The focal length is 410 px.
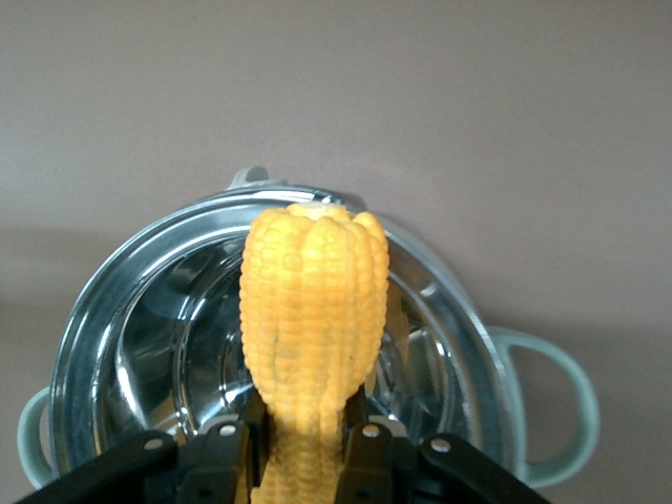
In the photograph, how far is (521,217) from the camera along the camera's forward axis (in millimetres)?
299

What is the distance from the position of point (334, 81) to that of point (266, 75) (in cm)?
5.9

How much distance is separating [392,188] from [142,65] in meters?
0.249

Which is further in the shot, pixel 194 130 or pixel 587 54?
pixel 194 130

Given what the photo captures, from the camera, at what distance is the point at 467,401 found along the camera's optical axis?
18.7 centimetres

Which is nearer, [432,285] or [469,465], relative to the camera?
[469,465]

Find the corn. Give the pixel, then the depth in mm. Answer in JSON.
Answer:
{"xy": [312, 326], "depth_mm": 122}

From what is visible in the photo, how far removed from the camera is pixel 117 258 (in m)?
0.209

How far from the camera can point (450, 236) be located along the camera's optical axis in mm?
309

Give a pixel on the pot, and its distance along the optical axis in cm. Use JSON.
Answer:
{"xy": [138, 345], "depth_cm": 24.2}

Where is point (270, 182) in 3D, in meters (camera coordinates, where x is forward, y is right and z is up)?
(0.332, -0.056, 0.058)

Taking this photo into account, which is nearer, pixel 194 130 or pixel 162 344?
pixel 162 344

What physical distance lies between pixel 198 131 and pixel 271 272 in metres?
0.270

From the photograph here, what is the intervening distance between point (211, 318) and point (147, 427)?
7.7 cm

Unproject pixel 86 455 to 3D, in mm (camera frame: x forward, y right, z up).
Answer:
(222, -139, -111)

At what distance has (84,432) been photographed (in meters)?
0.222

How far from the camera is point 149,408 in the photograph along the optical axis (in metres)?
0.255

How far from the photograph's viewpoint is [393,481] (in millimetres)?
96

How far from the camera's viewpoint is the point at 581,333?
0.292 metres
